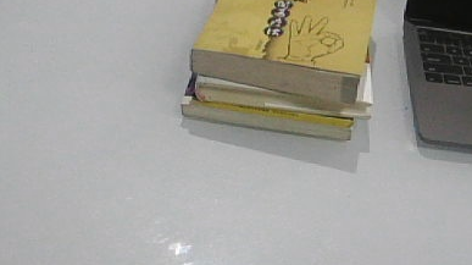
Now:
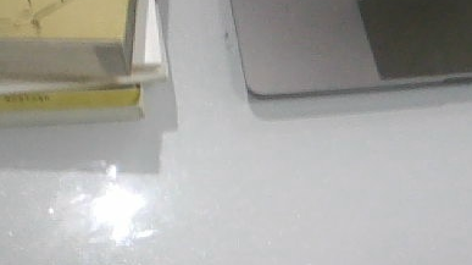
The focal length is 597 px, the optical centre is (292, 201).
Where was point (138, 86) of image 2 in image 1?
[352, 118]
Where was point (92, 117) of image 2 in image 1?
[318, 131]
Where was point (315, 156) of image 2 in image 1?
[461, 181]
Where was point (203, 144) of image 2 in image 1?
[386, 160]
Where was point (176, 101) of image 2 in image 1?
[370, 135]
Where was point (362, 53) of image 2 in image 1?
out of view
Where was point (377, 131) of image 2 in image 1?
out of view
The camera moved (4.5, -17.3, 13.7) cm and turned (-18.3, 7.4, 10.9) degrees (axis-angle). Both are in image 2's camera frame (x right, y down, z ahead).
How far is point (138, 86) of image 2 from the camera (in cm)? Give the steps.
Match in image 1: (352, 118)
Lens distortion: small
Corrected for the turn = (352, 118) rotated by (18.3, -7.4, -10.9) degrees = (239, -95)
Parallax in y = -95 − 86 = -181 px
Pixels from centre = -95 − 201 = -296 px
Depth = (focal length × move down − pixels from centre × move ahead) ÷ parallax = (597 × (-17.3) − (-296) × 13.7) ÷ (-181) = (-10328.1 − (-4055.2)) ÷ (-181) = -6272.9 ÷ (-181) = 34.7 cm
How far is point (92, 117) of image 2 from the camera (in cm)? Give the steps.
Match in image 1: (318, 131)
Lens distortion: small
Corrected for the turn = (318, 131) rotated by (18.3, -7.4, -10.9) degrees = (205, -73)
Parallax in y = -73 − 117 = -190 px
Pixels from centre = -73 − 201 = -274 px
Depth = (focal length × move down − pixels from centre × move ahead) ÷ parallax = (597 × (-17.3) − (-274) × 13.7) ÷ (-190) = (-10328.1 − (-3753.8)) ÷ (-190) = -6574.3 ÷ (-190) = 34.6 cm
